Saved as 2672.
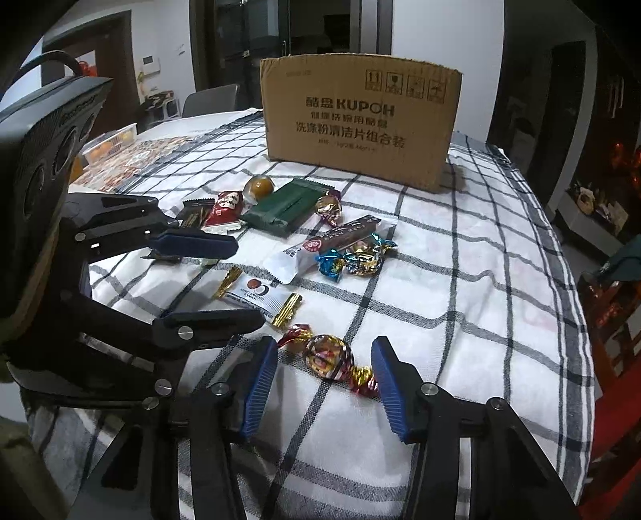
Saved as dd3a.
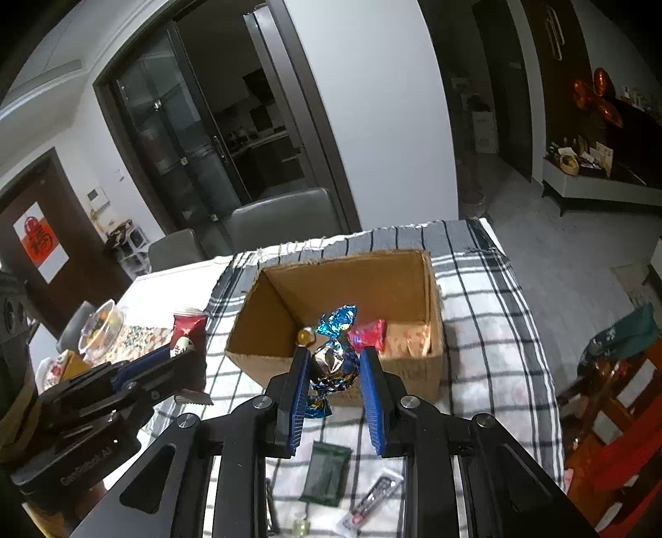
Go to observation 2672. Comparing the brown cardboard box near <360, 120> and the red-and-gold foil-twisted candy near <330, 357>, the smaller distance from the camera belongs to the red-and-gold foil-twisted candy.
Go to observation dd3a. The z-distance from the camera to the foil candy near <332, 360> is 11 cm.
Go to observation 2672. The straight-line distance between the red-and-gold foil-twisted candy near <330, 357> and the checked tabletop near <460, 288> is 11 cm.
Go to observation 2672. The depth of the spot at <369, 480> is 9 cm.
